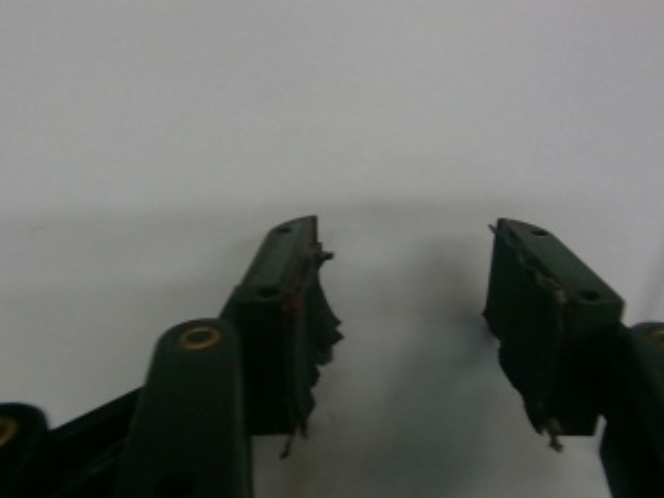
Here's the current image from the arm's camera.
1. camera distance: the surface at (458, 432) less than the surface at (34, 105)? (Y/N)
Y
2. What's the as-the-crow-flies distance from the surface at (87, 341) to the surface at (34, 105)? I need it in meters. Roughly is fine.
0.08
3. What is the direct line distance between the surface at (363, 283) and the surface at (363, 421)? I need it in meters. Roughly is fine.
0.04
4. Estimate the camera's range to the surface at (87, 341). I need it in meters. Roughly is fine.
0.14
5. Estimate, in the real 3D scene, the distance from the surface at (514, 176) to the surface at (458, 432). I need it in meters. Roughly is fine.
0.08
